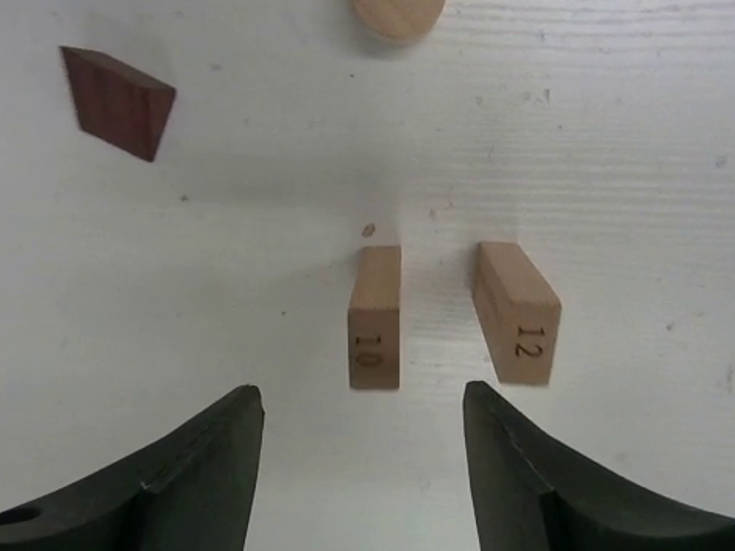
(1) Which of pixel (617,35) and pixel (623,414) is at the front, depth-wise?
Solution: pixel (617,35)
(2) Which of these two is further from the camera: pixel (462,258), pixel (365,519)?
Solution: pixel (365,519)
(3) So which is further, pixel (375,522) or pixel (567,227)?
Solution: pixel (375,522)
